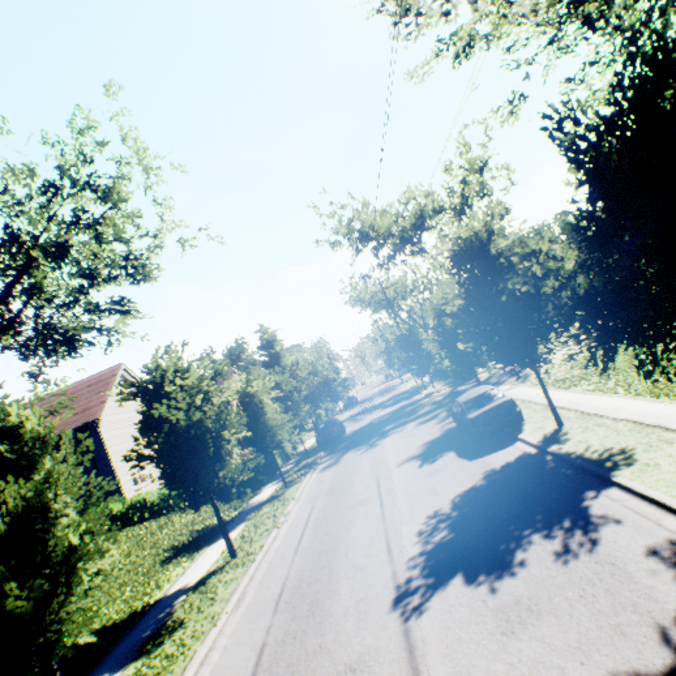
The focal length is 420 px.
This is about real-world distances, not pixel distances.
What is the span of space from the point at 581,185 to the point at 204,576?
1405 cm

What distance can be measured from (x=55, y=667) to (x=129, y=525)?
70.7 feet

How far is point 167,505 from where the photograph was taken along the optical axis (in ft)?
86.6

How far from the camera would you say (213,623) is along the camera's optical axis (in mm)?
9309

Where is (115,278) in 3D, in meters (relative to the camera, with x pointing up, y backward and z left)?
(2.13, -15.66, 8.03)

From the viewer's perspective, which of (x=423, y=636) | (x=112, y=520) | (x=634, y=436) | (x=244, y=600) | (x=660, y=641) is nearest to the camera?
(x=660, y=641)

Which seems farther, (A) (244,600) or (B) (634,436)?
(A) (244,600)

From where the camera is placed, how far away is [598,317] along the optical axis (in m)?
5.74

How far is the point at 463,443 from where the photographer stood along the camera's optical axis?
1564cm

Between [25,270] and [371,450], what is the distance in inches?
668

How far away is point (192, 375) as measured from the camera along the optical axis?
45.3 feet

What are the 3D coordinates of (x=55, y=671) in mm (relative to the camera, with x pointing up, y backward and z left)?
(-5159, -6535, 4349)

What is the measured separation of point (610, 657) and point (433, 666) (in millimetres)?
2148

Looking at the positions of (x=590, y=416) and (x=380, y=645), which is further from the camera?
(x=590, y=416)

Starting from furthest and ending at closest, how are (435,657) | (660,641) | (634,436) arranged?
1. (634,436)
2. (435,657)
3. (660,641)

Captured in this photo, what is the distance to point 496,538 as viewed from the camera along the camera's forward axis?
25.6 feet

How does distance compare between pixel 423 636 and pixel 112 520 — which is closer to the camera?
pixel 423 636

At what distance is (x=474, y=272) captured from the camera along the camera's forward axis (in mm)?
12985

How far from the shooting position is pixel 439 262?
12.9 m

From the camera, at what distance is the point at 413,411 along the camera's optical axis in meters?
29.9

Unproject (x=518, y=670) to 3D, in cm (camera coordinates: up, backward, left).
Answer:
(-391, -469, -213)

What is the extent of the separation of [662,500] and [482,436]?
7465mm

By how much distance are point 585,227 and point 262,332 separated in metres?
49.3
